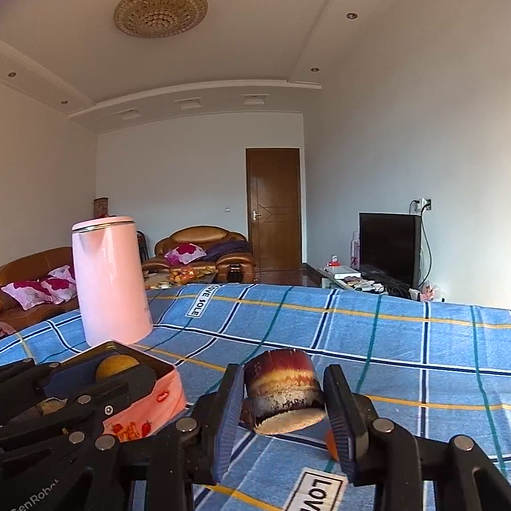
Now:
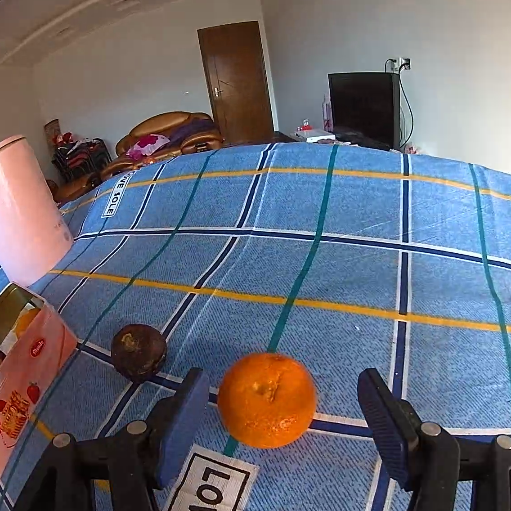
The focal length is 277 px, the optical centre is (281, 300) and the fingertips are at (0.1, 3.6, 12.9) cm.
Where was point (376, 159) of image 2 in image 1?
[407, 307]
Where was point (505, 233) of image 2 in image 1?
[493, 352]
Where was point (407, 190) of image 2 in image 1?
[427, 329]
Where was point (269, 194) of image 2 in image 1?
[334, 328]
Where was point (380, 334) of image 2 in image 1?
[411, 413]
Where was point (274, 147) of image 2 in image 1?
[337, 293]
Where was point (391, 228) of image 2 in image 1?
[415, 354]
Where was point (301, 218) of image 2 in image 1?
[356, 347]
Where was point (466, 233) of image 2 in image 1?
[465, 355]
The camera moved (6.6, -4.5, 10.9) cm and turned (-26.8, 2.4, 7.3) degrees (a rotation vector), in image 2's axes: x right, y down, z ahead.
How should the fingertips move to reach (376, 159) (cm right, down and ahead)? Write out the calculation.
In image 1: (407, 307)
Lens distortion: large, but it has little effect on this depth
Without the rotation = (407, 307) rotated by (26.8, -2.4, -7.3) degrees = (398, 152)
Disparity in x = 398 - 376 = 22 px
Pixels from centre = 398 - 281 = 117 px
Depth = (focal length * move right - pixels from centre * move ahead) / disparity = (277 * 6.6 - 117 * 10.9) / 22 = (1828.2 - 1275.3) / 22 = 552.9 / 22 = 25.1 cm
Right of the camera ≈ 9.9 cm
Down from the camera ≈ -14.7 cm
Offset = (right, down, depth) - fingertips = (9.9, -14.7, 25.1) - (0.1, 3.6, 12.9) = (9.8, -18.3, 12.2) cm
Between the fingers? no
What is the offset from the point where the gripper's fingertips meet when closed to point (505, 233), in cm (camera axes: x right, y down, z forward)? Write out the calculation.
In image 1: (493, 352)
Lens distortion: too large to triangulate
Depth ≈ 19.5 cm
Right of the camera ≈ 21.5 cm
Down from the camera ≈ -6.4 cm
Offset = (right, down, depth) - fingertips = (21.5, -6.4, 19.5) - (0.1, 3.6, 12.9) = (21.4, -10.0, 6.6) cm
Between the fingers? no
